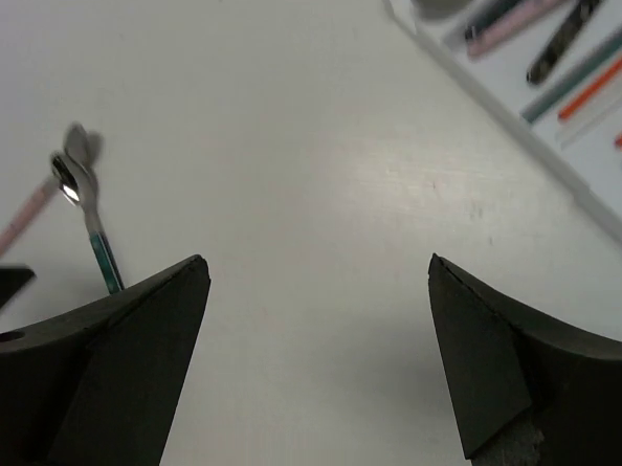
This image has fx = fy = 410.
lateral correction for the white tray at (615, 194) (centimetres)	right by 20.4
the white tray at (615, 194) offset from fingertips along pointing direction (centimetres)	11.6
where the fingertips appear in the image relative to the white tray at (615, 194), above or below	below
